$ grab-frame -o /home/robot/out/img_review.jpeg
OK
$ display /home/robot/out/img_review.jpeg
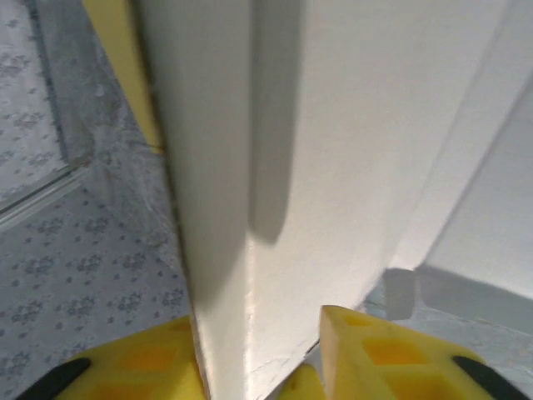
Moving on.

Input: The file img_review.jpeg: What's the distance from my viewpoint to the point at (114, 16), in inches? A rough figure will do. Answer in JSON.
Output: {"answer_in": 10}
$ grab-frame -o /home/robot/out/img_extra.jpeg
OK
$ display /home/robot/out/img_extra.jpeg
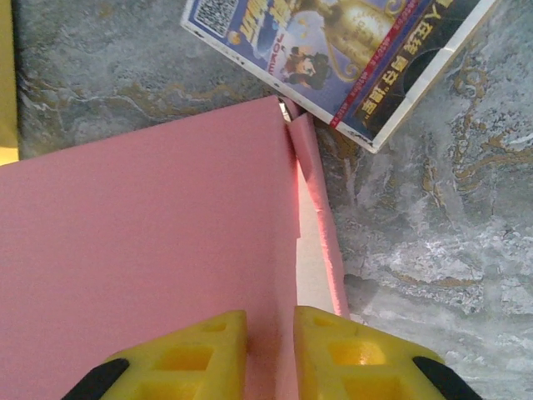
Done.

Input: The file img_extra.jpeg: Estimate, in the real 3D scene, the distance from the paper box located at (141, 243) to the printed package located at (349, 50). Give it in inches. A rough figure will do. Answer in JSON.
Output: {"answer_in": 4}
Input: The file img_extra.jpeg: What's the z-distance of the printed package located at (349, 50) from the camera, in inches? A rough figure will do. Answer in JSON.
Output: {"answer_in": 4}
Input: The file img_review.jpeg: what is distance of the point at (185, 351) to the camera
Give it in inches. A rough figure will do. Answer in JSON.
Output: {"answer_in": 3}
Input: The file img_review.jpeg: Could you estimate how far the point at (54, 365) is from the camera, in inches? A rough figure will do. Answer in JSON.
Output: {"answer_in": 23}
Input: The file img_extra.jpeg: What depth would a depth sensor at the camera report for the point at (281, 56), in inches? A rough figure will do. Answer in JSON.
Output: {"answer_in": 4}
